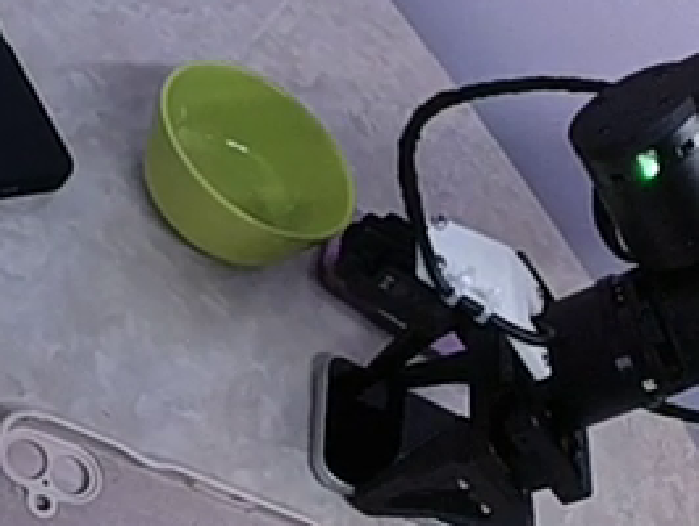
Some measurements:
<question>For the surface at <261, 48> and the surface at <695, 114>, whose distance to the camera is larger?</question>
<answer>surface at <261, 48></answer>
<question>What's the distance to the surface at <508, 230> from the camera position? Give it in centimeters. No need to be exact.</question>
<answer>69</answer>
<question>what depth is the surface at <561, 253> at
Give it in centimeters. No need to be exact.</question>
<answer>72</answer>
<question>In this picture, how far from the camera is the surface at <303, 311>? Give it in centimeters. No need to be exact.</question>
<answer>48</answer>
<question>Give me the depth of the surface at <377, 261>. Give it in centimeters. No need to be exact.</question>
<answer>36</answer>
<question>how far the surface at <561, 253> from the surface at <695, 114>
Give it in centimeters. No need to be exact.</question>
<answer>41</answer>
